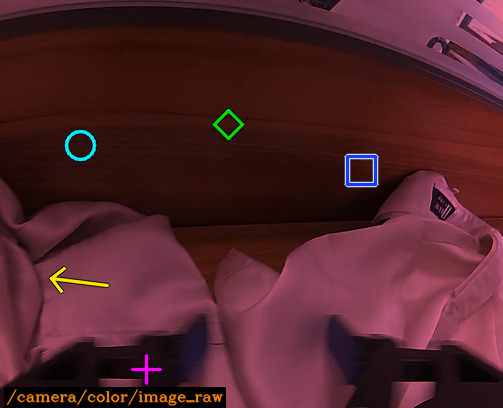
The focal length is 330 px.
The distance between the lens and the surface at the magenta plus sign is 0.075 m.
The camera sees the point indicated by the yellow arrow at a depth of 0.149 m.
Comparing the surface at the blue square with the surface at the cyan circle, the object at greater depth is the surface at the blue square.
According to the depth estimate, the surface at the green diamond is 0.162 m from the camera.
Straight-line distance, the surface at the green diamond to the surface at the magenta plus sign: 0.121 m.
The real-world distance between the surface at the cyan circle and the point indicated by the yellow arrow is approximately 0.070 m.
